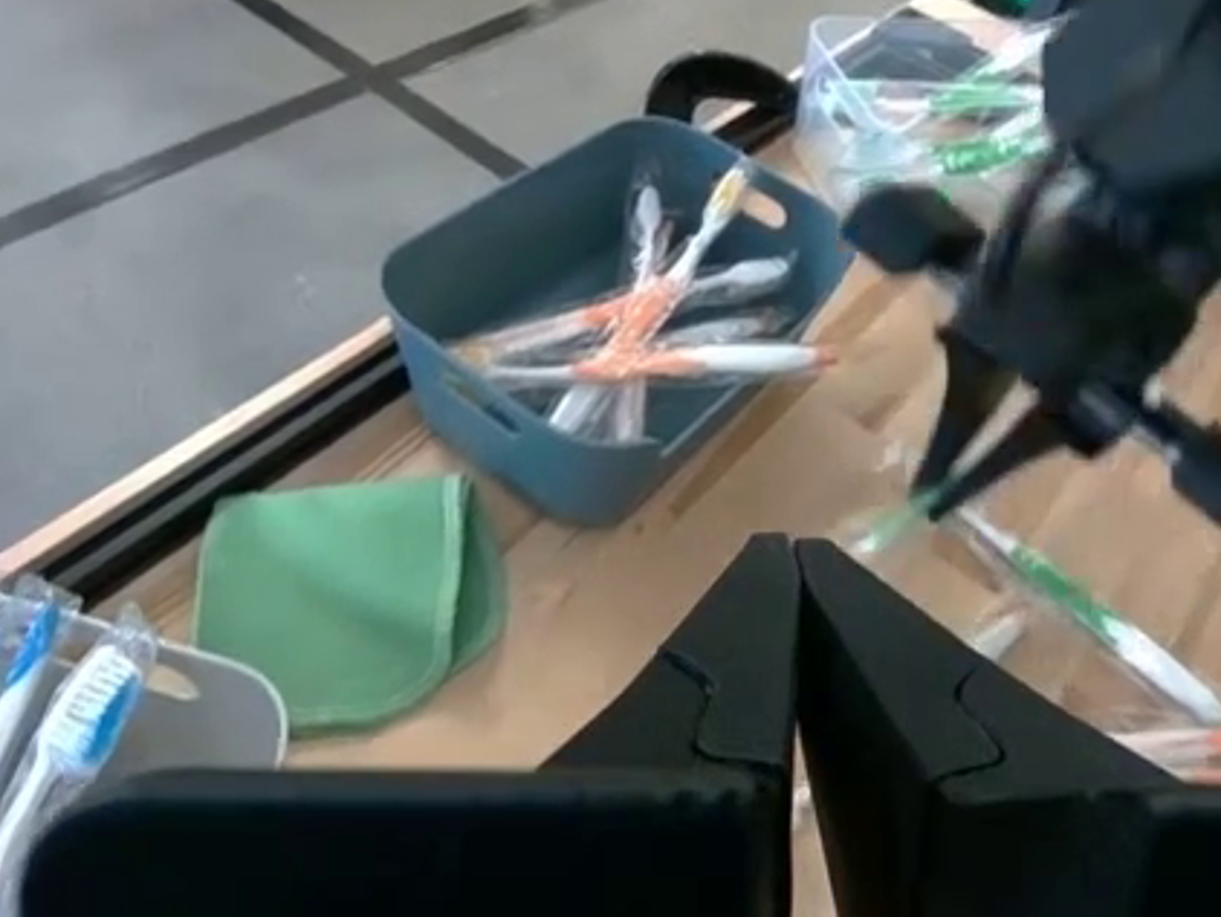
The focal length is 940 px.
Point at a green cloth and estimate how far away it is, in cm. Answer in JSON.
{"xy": [354, 571], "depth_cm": 36.1}
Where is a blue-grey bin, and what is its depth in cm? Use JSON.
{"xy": [528, 253], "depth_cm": 45.9}
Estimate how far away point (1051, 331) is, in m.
0.300
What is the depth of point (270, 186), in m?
1.794
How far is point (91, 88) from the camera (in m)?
1.898
